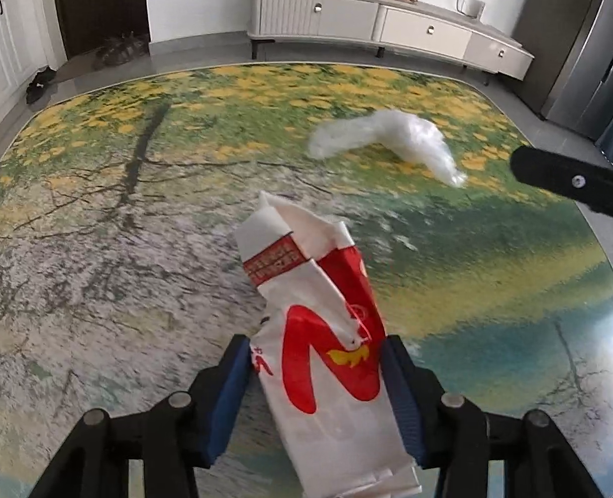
| the red-and-white paper bag at (329, 364) → the tabletop at (73, 275) length (cm) | 14.9 |
| direct distance the spot at pixel (112, 380)–the spot at pixel (262, 49) (cm) | 175.9 |
| the spot at pixel (468, 188) depth value (cm) | 20.2 |
| nearer to lens (the tabletop at (73, 275) / the red-and-white paper bag at (329, 364)) | red-and-white paper bag |
